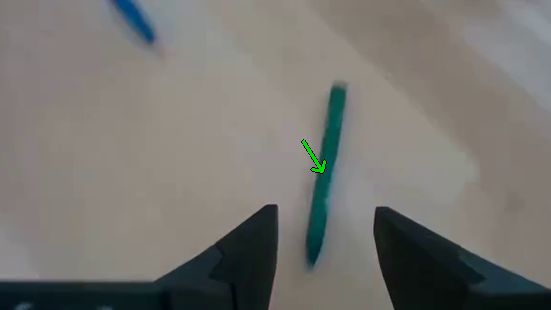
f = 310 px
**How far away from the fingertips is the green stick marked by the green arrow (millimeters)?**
43

